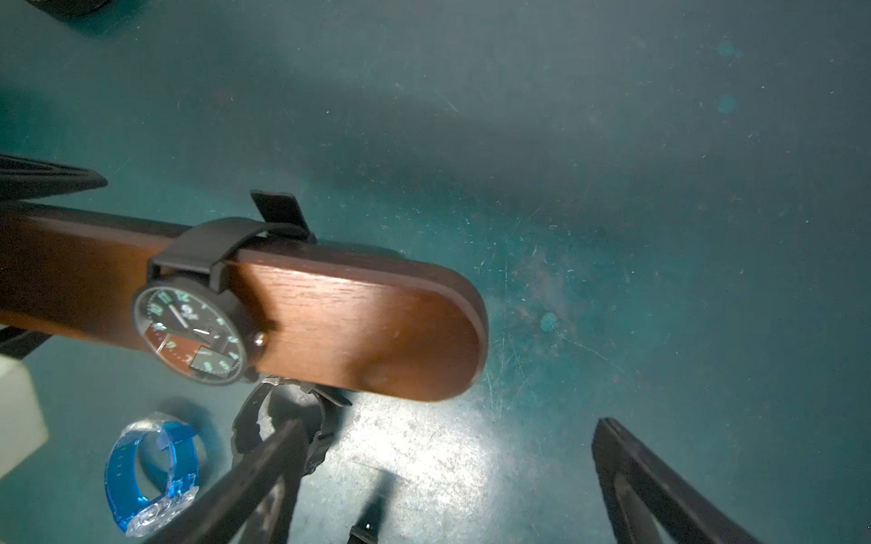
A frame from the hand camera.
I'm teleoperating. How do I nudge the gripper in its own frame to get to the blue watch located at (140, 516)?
Using the gripper's own axes, the move from the fingertips to the blue watch located at (140, 516) is 228 millimeters left, 169 millimeters down and 61 millimeters forward.
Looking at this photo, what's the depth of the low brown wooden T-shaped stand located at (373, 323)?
Somewhere near 106 millimeters.
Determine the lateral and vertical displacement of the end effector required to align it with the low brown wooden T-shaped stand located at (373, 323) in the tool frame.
The sideways and vertical offset from the gripper's axis to the low brown wooden T-shaped stand located at (373, 323) is 26 millimeters left and 23 millimeters up.
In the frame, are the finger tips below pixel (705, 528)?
No.
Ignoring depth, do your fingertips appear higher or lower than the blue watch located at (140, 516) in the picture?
In the picture, the fingertips appear higher than the blue watch located at (140, 516).
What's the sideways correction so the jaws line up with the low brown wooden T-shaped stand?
For the low brown wooden T-shaped stand: 26 millimeters left.
